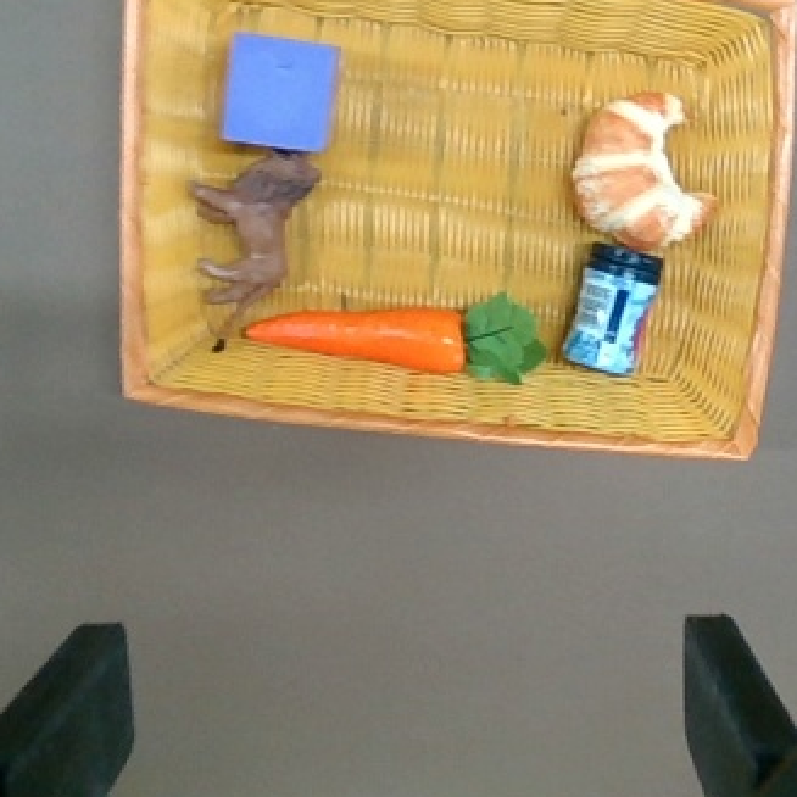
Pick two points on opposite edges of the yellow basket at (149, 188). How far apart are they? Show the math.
Actual span ≈ 39.6 cm
Edge pixels: (122, 162), (782, 228)
Span in the image = √((782 - 122)² + (228 - 162)²) = 663 px
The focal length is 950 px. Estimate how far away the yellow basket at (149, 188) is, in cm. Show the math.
Distance from the camera = focal length · actual span / span in the image = 950 · 39.6 / 663 = 56.7 cm
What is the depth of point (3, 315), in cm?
62.5
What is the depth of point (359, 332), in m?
0.608
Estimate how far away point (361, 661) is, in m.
0.661
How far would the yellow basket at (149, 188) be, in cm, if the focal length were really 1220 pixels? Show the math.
Distance from the camera = focal length · actual span / span in the image = 1220 · 39.6 / 663 = 72.9 cm
